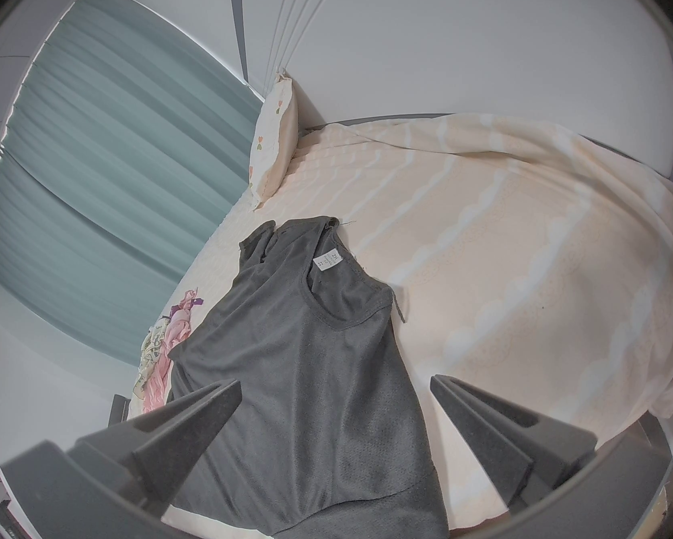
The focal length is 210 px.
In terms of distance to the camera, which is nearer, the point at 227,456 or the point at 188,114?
the point at 227,456

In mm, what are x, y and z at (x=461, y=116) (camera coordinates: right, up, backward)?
(141, 172, -183)

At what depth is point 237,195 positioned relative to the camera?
4.925 feet

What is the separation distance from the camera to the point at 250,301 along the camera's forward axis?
328 mm

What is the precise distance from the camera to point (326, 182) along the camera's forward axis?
0.424 m

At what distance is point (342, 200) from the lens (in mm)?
340

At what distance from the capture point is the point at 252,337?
0.283 meters

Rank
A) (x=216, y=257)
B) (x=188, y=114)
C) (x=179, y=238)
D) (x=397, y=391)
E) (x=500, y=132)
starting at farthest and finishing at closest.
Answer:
(x=179, y=238), (x=188, y=114), (x=216, y=257), (x=500, y=132), (x=397, y=391)

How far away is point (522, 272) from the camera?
0.119 meters

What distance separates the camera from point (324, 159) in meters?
0.504

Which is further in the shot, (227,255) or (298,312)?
(227,255)

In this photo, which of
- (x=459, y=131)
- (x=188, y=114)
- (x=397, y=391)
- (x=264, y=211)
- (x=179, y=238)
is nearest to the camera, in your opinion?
(x=397, y=391)

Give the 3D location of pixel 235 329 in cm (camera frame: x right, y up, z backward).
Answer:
(-17.4, -10.4, -32.9)

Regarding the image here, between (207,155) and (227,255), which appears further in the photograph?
(207,155)

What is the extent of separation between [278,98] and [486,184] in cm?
62.8

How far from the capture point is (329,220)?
1.005 feet

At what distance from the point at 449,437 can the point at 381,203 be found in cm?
25.8

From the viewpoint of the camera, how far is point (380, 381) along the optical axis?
0.131 m

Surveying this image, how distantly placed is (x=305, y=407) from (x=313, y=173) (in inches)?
19.70

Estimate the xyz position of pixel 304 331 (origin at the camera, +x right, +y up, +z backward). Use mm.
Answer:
(-34, -65, -215)

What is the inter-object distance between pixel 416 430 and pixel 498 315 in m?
0.090

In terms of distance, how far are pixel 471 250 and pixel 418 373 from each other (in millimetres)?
105

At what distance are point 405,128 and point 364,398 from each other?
356 millimetres
